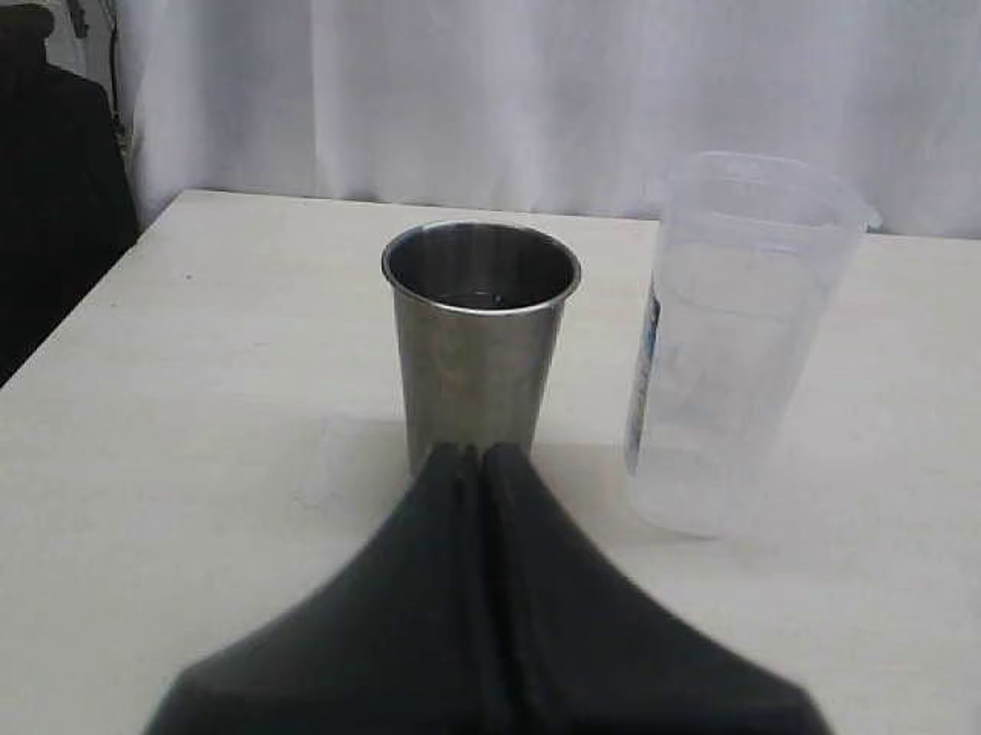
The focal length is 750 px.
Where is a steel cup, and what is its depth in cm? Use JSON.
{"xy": [477, 345], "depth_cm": 31.2}
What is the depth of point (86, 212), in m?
0.538
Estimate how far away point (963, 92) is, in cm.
63.4
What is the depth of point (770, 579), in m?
0.344
